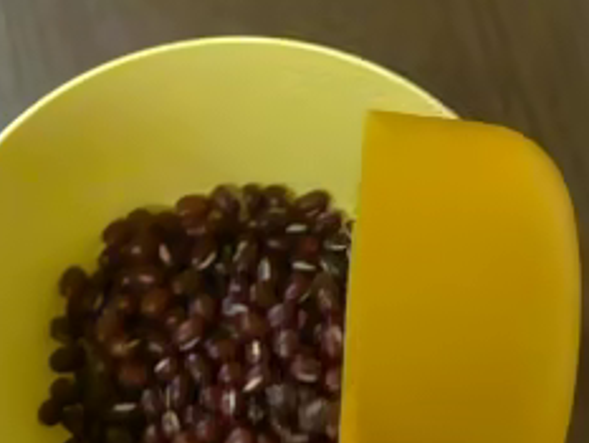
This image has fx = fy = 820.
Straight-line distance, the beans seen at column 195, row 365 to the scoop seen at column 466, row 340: 94 mm.
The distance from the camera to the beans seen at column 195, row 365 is 183 mm.
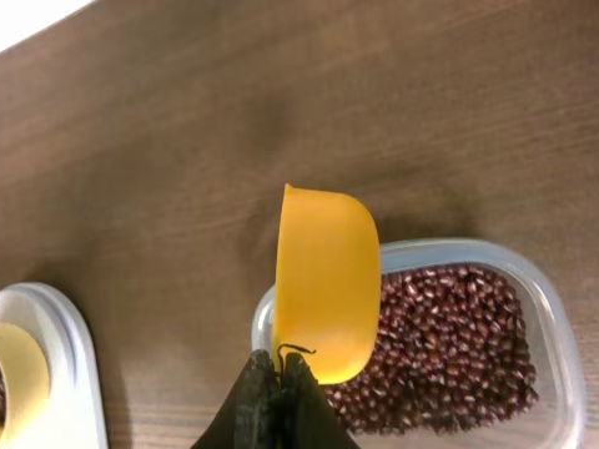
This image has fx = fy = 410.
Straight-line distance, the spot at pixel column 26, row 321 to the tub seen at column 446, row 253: 356 mm.
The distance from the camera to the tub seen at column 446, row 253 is 207 mm.
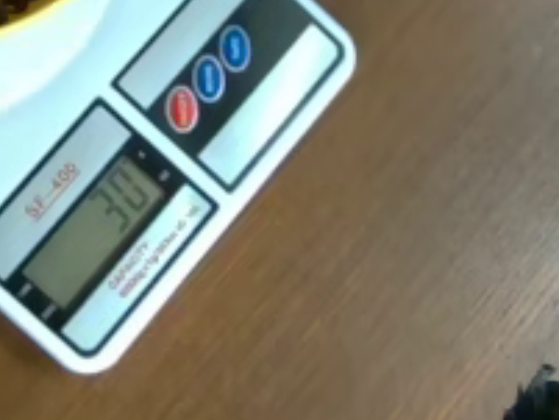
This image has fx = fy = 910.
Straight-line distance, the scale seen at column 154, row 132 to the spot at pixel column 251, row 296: 69 mm.
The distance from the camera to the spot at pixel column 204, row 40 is 312 mm.
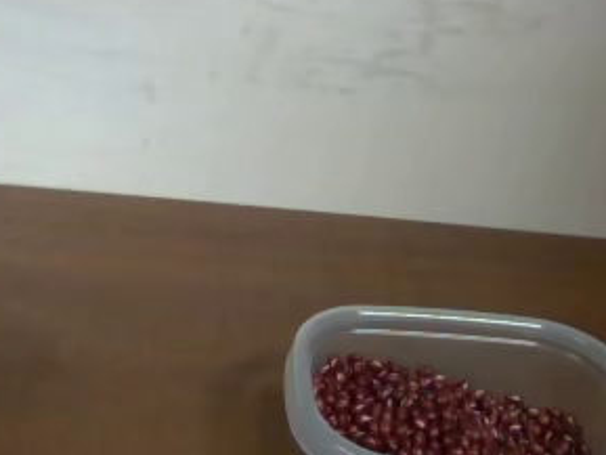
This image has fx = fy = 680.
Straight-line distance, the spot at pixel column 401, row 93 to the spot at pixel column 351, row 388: 340 mm.
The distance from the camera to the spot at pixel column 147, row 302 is 459 mm.
